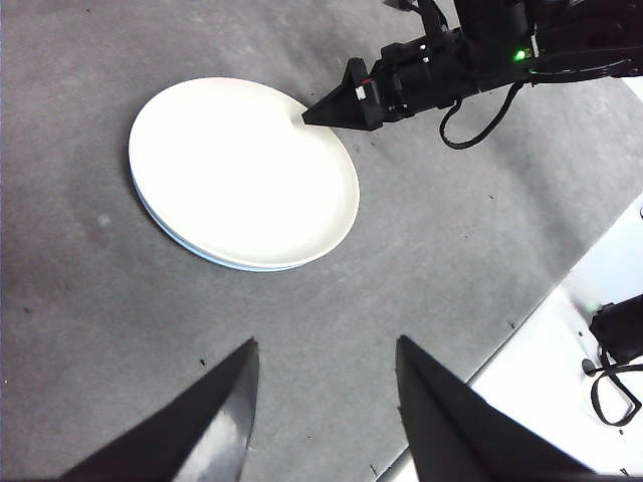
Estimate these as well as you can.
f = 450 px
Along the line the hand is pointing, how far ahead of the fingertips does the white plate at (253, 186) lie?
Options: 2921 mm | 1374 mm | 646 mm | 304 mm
304 mm
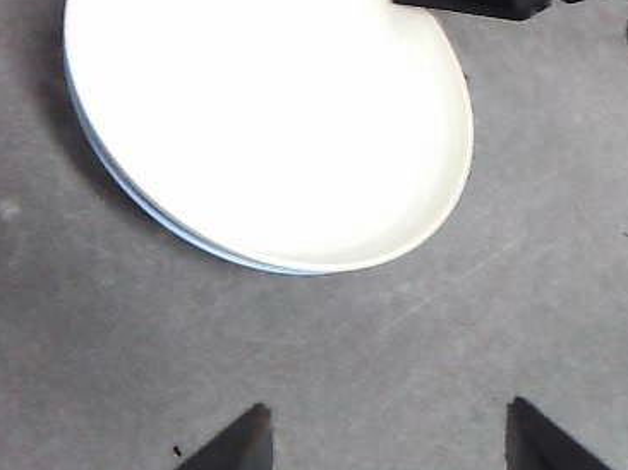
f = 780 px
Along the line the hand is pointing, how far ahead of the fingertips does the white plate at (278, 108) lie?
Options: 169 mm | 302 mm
302 mm
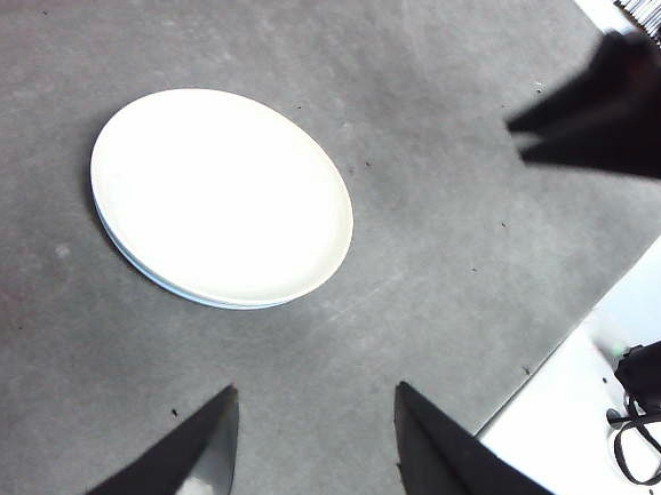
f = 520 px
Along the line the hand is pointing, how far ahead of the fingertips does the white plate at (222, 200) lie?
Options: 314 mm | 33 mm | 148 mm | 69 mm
314 mm
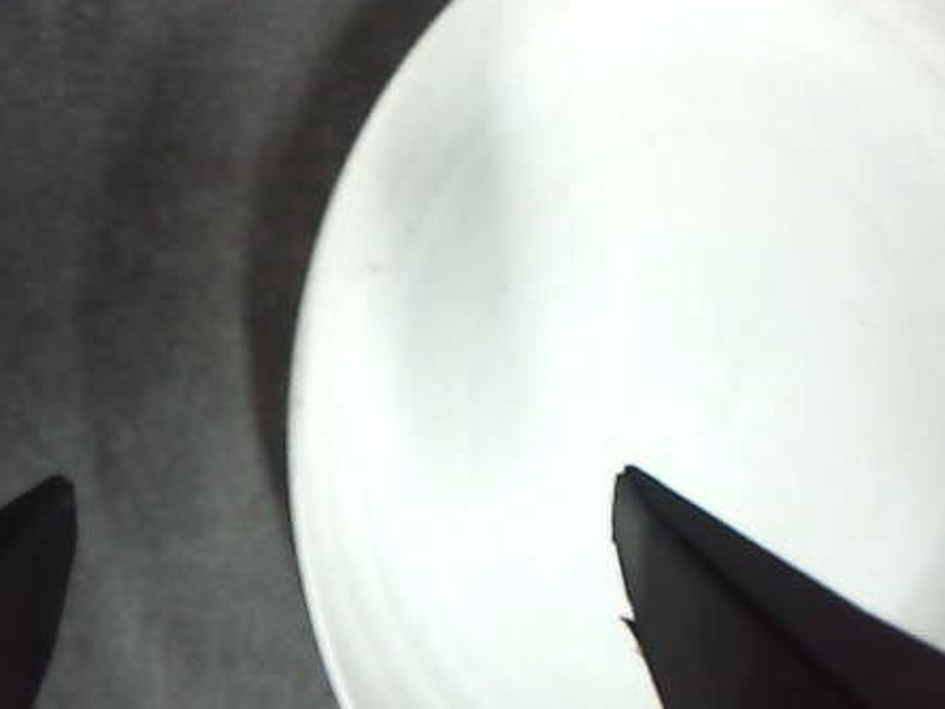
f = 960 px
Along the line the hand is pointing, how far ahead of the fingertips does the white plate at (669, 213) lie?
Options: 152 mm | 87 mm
87 mm
